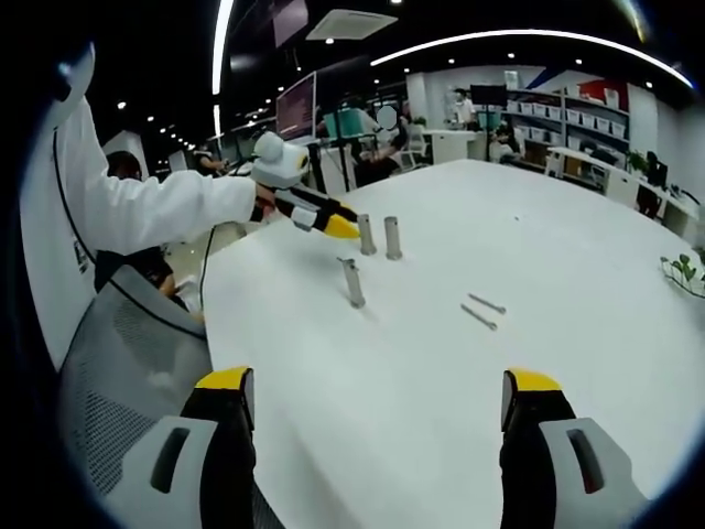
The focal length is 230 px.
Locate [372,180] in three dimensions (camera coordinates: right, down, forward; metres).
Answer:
(0.072, -0.950, 2.343)

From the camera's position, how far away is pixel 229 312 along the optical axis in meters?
0.310

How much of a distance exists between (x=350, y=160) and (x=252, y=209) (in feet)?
6.819

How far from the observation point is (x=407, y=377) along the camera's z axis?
198 mm

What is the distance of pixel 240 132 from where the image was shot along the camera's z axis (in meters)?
3.950

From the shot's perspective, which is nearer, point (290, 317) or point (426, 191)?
point (290, 317)

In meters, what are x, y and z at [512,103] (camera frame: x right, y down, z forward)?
(3.125, -3.569, 3.284)

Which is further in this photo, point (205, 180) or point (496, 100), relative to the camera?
point (496, 100)

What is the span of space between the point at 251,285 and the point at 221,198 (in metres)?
0.155

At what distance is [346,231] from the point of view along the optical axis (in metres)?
0.332

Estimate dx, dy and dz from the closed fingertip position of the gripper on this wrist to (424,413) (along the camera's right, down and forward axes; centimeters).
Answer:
(4.5, 5.7, 3.9)

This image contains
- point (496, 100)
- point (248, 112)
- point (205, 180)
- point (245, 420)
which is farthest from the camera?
point (248, 112)

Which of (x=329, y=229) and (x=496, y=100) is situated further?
(x=496, y=100)

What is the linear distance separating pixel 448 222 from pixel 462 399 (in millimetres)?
353

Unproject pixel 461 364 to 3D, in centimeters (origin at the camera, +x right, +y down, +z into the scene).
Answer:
(9.0, 8.9, 19.7)

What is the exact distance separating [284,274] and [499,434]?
36.3 centimetres

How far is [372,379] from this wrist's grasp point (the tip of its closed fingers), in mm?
85

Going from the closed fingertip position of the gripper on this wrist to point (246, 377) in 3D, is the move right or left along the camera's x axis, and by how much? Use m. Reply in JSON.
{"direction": "left", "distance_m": 0.080}

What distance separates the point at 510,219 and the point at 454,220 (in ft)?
0.421

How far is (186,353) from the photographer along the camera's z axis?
23.9 centimetres

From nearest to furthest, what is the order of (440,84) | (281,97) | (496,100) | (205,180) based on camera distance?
(205,180)
(281,97)
(496,100)
(440,84)

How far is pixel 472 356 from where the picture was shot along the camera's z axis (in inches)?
7.91

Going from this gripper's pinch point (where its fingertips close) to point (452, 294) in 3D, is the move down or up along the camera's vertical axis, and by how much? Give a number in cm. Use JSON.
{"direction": "up", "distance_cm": 3.2}

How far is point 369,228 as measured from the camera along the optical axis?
0.362m

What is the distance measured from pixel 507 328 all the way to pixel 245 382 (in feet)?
0.814

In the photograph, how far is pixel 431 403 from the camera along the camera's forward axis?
0.171 metres

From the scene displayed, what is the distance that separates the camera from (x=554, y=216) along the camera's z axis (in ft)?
1.347
